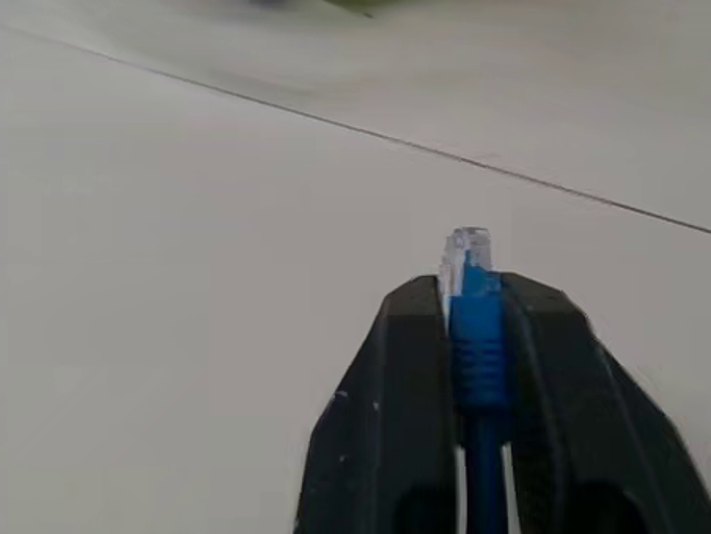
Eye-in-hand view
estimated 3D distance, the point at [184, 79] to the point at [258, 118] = 48 millimetres
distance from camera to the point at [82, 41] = 292 millimetres
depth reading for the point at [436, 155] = 209 millimetres
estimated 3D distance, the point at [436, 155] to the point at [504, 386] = 142 millimetres
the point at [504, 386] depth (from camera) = 78 millimetres
